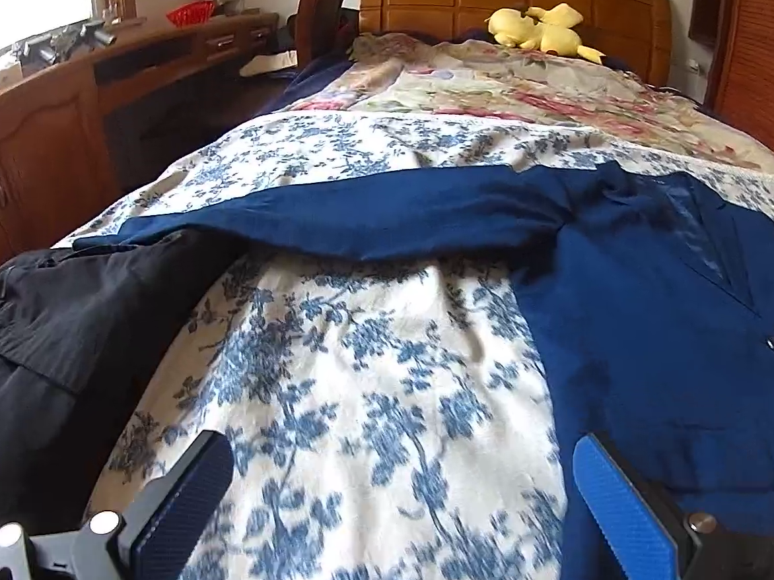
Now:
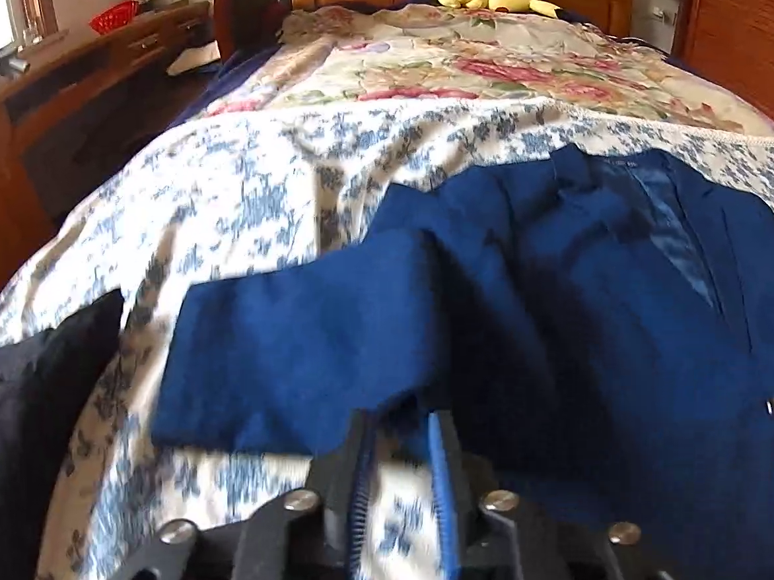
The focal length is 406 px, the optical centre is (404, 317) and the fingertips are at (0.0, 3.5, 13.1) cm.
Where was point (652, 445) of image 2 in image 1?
[679, 345]
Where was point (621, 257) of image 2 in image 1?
[650, 236]
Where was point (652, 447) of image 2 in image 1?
[678, 347]
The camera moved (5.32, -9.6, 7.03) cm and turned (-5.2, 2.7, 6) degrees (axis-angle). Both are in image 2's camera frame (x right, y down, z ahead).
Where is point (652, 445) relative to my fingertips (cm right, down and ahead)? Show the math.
In image 1: (679, 345)
Lens distortion: too large to triangulate
Estimated depth ≈ 18.8 cm
Right of the camera ≈ 13.9 cm
Down from the camera ≈ 7.1 cm
Offset = (right, down, depth) - fingertips = (13.9, 7.1, 18.8) - (0.0, 3.5, 13.1) = (13.9, 3.6, 5.7) cm
Between the fingers? no
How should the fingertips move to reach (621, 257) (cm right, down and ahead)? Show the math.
In image 1: (650, 236)
Lens distortion: too large to triangulate
Estimated depth ≈ 30.5 cm
Right of the camera ≈ 18.2 cm
Down from the camera ≈ -5.1 cm
Offset = (right, down, depth) - fingertips = (18.2, -5.1, 30.5) - (0.0, 3.5, 13.1) = (18.2, -8.6, 17.4) cm
Between the fingers? no
